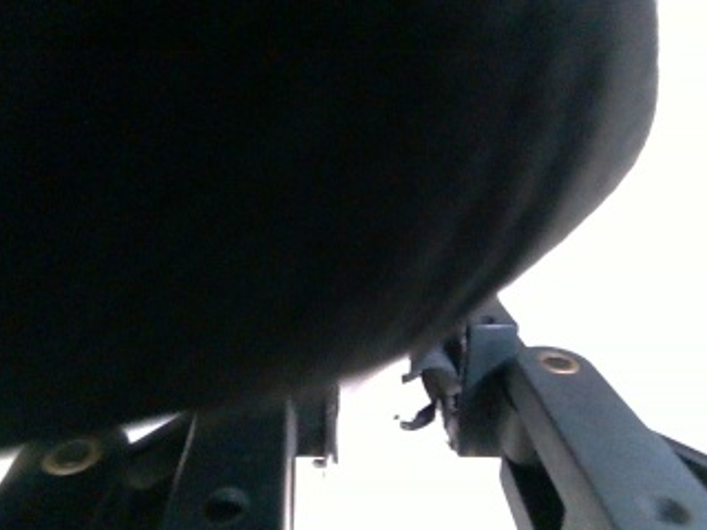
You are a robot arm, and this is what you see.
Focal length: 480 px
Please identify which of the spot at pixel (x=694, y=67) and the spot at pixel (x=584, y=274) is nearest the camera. the spot at pixel (x=584, y=274)
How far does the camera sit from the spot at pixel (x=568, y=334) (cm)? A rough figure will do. 21 centimeters
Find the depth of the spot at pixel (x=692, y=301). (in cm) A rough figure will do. 21 centimeters
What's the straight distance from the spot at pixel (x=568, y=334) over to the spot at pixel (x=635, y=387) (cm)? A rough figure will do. 3 centimeters
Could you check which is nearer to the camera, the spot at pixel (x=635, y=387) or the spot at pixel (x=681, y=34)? the spot at pixel (x=635, y=387)
